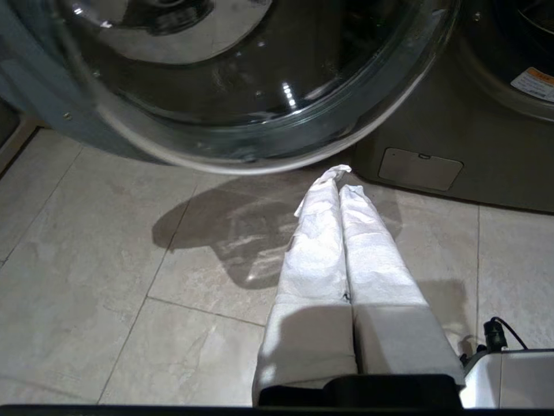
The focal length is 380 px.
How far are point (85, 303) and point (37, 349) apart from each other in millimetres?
119

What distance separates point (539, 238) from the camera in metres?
0.82

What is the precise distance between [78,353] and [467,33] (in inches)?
36.01

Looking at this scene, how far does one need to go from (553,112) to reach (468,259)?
343 millimetres

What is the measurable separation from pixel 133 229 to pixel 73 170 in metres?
0.26

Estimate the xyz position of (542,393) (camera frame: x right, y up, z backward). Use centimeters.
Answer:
(33.6, -23.6, -44.6)

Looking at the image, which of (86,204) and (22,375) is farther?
(86,204)

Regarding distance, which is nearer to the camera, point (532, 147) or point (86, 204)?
point (532, 147)

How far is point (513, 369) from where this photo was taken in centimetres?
46.2

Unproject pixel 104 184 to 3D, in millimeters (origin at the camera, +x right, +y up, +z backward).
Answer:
(-430, 58, -967)

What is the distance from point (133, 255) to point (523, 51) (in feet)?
2.81

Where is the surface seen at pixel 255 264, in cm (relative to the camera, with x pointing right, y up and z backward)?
(-4.6, -12.5, -83.7)

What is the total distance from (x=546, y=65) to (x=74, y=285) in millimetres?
1005

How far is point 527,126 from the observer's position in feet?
2.10

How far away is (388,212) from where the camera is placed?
2.872 ft

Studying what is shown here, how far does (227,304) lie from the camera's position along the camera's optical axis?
0.80 meters

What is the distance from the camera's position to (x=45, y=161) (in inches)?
39.89

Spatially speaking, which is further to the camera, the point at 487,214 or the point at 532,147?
the point at 487,214

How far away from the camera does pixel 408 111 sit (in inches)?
27.19

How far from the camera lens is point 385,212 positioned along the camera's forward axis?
87.5 centimetres

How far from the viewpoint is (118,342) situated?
77.4 centimetres
